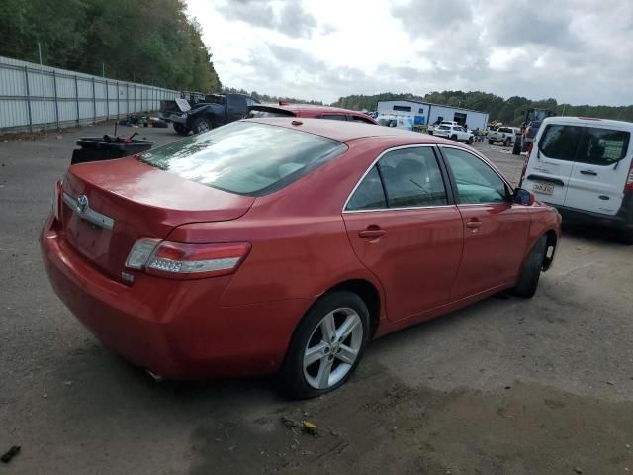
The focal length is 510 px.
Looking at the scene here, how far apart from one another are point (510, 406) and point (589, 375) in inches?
36.1

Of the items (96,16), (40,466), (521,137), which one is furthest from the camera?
(96,16)

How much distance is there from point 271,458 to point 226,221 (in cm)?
119

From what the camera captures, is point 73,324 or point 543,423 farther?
point 73,324

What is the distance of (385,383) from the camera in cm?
330

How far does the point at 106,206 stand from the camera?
2617 mm

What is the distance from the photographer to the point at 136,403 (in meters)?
2.84

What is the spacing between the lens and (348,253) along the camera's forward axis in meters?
2.87

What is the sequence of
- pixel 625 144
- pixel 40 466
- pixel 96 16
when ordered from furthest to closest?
pixel 96 16 > pixel 625 144 > pixel 40 466

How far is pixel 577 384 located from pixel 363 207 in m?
2.01

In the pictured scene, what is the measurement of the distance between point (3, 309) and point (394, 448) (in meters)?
2.99

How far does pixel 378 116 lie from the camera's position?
43.8 m

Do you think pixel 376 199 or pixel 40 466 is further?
pixel 376 199

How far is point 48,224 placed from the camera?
3229 millimetres

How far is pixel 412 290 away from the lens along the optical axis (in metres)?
3.45

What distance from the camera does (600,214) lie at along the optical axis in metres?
7.55

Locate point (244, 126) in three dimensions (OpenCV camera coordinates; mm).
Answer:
(-548, -850, 3875)

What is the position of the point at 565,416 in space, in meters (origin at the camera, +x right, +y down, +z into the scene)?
(1.54, 1.10, 3.13)

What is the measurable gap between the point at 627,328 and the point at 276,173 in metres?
3.69

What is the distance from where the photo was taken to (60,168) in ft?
34.0

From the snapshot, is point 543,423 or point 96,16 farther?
point 96,16

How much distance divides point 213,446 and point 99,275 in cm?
105

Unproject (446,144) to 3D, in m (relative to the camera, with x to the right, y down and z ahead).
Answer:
(0.99, -0.71, 3.87)
